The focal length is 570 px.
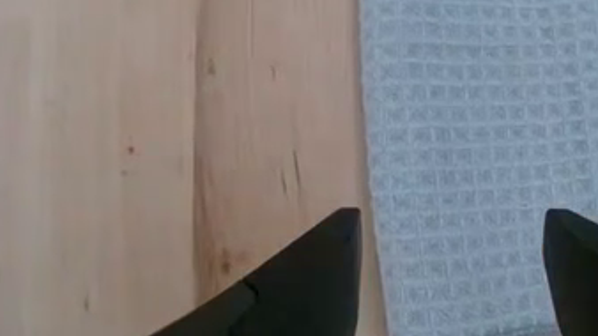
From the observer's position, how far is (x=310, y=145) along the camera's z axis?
0.187 meters

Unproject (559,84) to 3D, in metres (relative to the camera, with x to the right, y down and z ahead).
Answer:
(0.093, -0.030, 0.192)

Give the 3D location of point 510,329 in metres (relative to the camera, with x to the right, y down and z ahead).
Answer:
(0.069, 0.053, 0.179)

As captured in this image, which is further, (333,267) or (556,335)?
(556,335)

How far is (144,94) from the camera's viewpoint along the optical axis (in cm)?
18.5

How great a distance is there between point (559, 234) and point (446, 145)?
0.097 m

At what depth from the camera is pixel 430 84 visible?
0.186 meters

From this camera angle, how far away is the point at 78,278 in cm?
18.0

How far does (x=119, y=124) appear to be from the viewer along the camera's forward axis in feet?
0.603

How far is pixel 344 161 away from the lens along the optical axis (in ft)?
0.613

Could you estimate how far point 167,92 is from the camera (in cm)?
18.5

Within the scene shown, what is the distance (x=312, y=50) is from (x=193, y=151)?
4.9cm

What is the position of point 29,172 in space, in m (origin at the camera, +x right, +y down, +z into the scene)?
(-0.076, 0.001, 0.181)

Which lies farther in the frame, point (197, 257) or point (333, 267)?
point (197, 257)

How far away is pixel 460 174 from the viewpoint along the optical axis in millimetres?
186

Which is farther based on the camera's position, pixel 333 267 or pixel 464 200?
pixel 464 200

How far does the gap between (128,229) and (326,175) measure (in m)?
0.061

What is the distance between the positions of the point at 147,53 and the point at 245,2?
34 millimetres

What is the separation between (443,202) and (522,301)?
4.3cm

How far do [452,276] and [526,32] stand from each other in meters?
0.091

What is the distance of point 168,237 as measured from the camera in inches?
7.18
